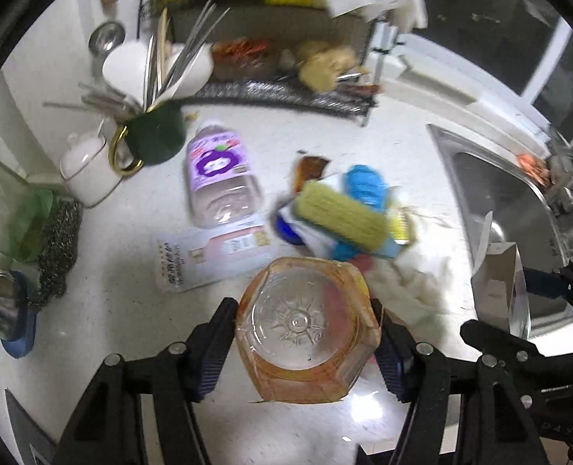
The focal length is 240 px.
Query: For the log: distance between the orange plastic cup at x=307, y=327 and the spot at x=252, y=358? (in inches) Round it.
Result: Approximately 1 inch.
Query: The spot at x=385, y=191 or the orange plastic cup at x=307, y=327: which one is farther away from the camera?
Result: The spot at x=385, y=191.
Query: Find the depth of the spot at x=252, y=358. (in inches) Round it.
Result: Approximately 3 inches.
